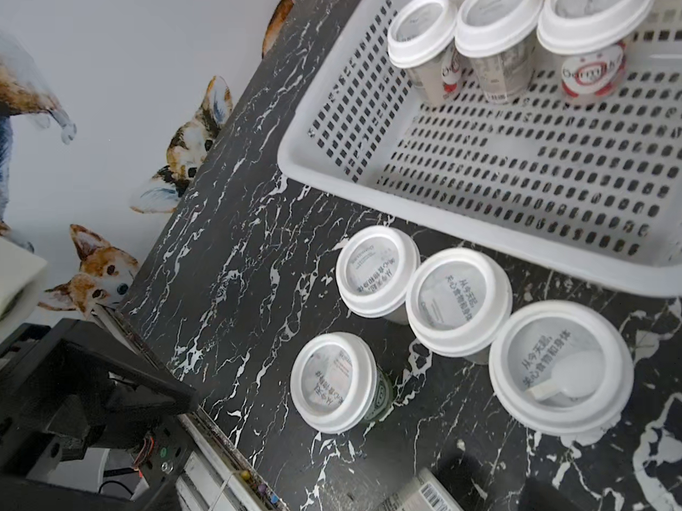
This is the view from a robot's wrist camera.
Input: To back off from the yogurt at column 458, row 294, should the gripper head right or left in the camera's view?
A. right B. left
Output: B.
Input: To slide the yogurt away from the centre of the photo, which side of it should I push, right or left?
A. right B. left
Output: B.
